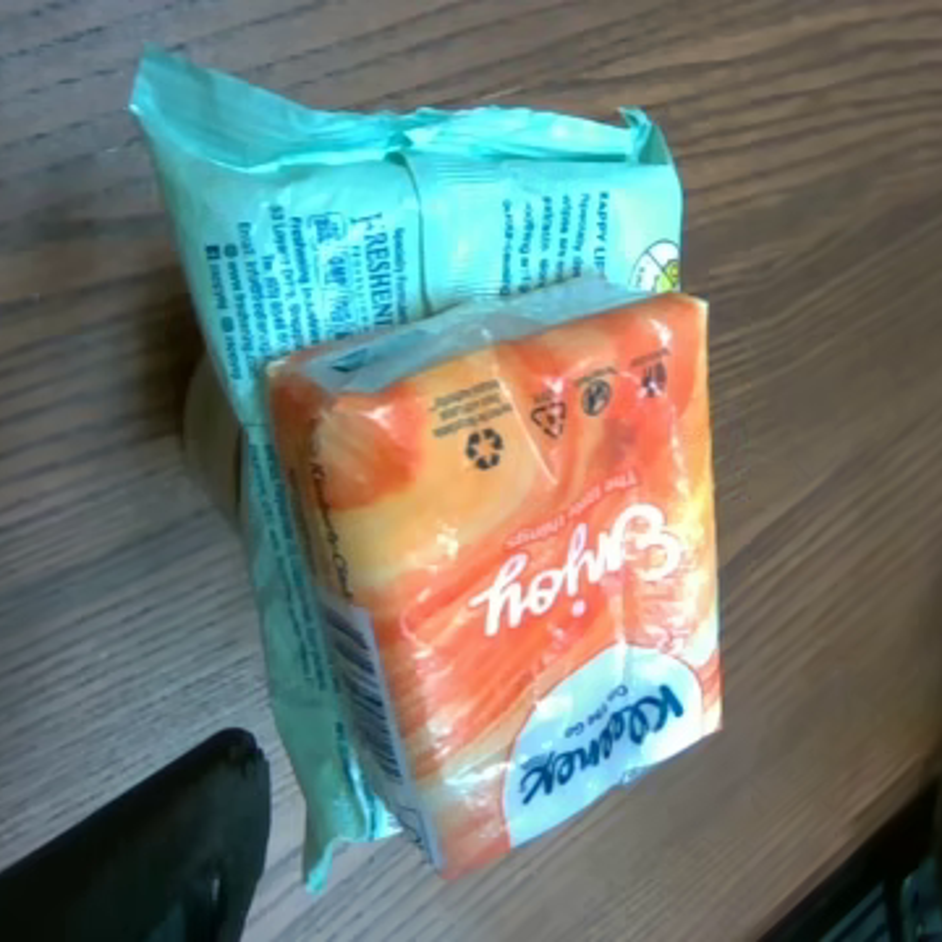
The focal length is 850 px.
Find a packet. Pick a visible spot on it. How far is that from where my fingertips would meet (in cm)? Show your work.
Where the fingertips would meet: at (576, 773), depth ≈ 9.5 cm
Packet: at (493, 433), depth ≈ 9.7 cm
Ahead = object depth - fingertip depth = 9.7 - 9.5 = 0.2 cm
Right of the fingertips ≈ -1.0 cm
Down from the fingertips ≈ -3.8 cm
Straight-line distance = sqrt(ahead^2 + right^2 + down^2) = sqrt(0.2^2 + (-1.0)^2 + (-3.8)^2) = 3.9 cm
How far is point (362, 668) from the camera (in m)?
0.105
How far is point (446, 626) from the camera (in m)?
0.103
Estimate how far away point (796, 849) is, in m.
0.386
